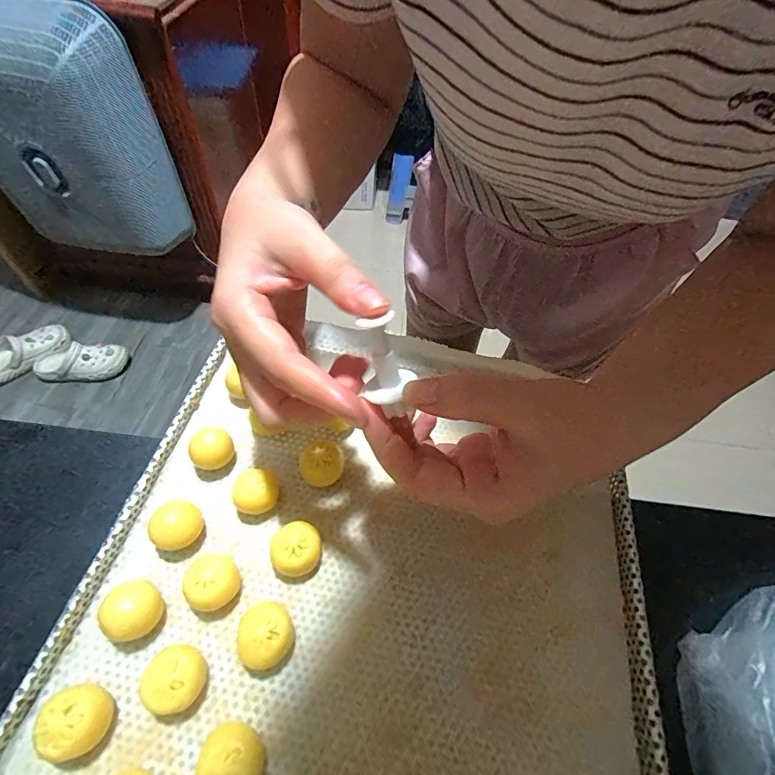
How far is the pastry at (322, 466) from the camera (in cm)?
26.2
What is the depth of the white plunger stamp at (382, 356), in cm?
17.6
